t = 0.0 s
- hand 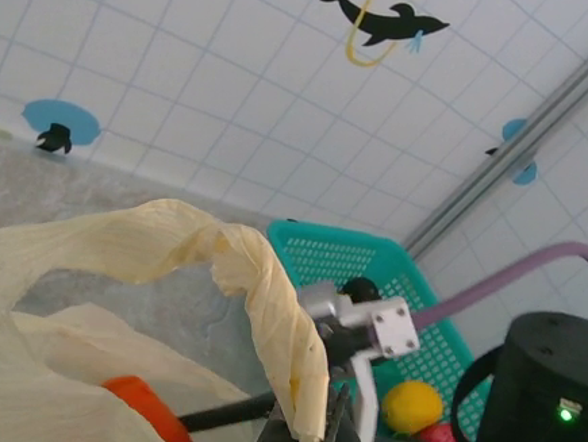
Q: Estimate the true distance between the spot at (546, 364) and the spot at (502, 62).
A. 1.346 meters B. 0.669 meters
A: B
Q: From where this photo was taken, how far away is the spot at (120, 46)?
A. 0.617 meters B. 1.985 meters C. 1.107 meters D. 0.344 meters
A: A
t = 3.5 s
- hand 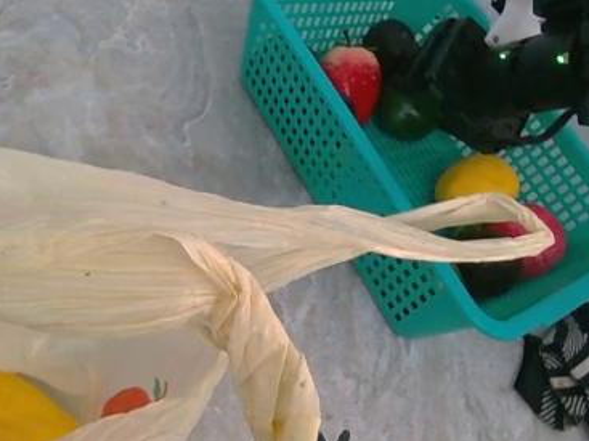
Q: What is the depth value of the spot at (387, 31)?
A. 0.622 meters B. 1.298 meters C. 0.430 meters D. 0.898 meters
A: A
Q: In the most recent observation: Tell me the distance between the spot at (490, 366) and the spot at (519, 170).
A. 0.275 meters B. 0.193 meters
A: B
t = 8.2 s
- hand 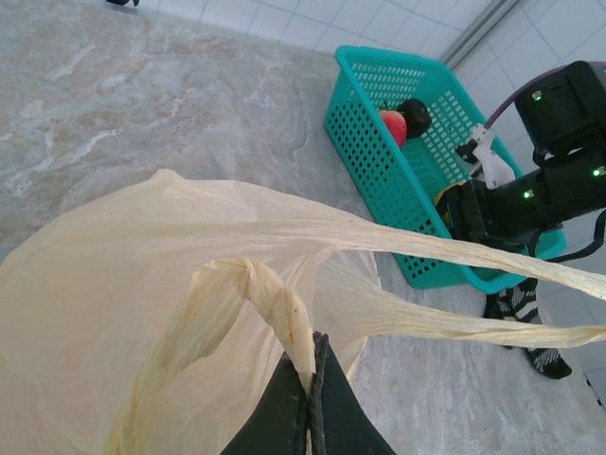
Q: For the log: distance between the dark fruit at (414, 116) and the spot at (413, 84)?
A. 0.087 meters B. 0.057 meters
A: B
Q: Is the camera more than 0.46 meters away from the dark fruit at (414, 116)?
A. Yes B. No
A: A
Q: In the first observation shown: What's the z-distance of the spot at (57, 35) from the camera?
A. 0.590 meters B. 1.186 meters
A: A
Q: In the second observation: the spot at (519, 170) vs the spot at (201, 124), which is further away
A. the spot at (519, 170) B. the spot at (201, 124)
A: A
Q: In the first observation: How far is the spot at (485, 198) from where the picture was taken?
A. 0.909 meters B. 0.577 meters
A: A
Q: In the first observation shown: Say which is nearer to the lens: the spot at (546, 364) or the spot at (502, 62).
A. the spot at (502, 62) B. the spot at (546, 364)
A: B
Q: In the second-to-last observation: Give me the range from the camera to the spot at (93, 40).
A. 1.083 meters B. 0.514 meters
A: B
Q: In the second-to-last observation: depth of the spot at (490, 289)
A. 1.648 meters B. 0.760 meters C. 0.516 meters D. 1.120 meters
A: C
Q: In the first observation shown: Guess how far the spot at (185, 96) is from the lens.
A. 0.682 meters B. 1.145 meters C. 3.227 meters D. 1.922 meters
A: A
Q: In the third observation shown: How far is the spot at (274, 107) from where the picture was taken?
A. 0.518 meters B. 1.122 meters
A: A
